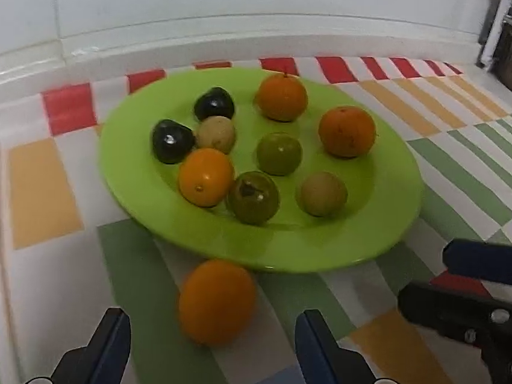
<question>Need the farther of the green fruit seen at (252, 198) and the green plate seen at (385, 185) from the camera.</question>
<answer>Of the green fruit seen at (252, 198) and the green plate seen at (385, 185), the camera is farther from the green plate.</answer>
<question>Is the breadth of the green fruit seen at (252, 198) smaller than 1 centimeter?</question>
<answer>Nope</answer>
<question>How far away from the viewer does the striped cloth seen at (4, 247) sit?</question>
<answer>The camera sees the striped cloth seen at (4, 247) at a depth of 18.8 centimeters.</answer>
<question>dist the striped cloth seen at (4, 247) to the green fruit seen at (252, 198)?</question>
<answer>The real-world distance between the striped cloth seen at (4, 247) and the green fruit seen at (252, 198) is approximately 14.2 centimeters.</answer>
